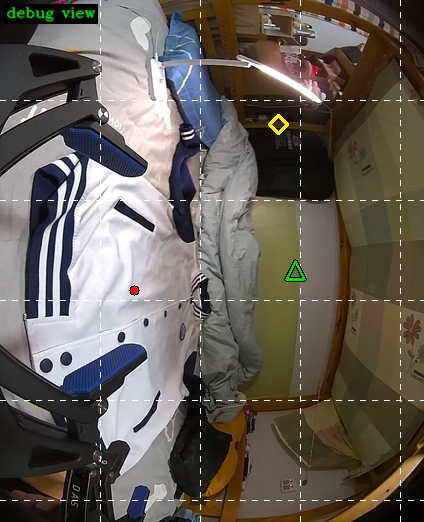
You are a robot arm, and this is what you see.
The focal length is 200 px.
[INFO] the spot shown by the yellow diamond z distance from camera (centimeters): 111.0
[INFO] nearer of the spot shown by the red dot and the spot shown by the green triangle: spot shown by the red dot
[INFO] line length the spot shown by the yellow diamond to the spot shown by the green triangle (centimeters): 103.0
